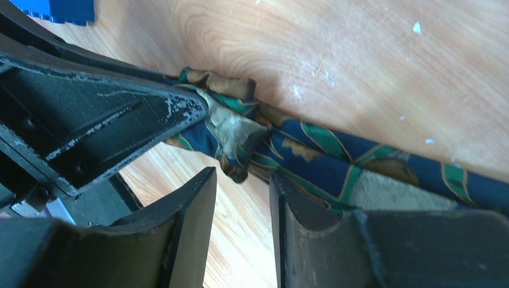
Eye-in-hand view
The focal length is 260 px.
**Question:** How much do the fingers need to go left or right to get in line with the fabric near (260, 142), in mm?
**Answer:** right: 11mm

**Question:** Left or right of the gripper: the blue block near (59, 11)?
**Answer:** left

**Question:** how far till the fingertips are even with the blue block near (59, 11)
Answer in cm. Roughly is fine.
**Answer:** 11cm

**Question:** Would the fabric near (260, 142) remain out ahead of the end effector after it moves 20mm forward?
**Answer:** no

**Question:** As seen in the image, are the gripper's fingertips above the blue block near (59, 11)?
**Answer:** no

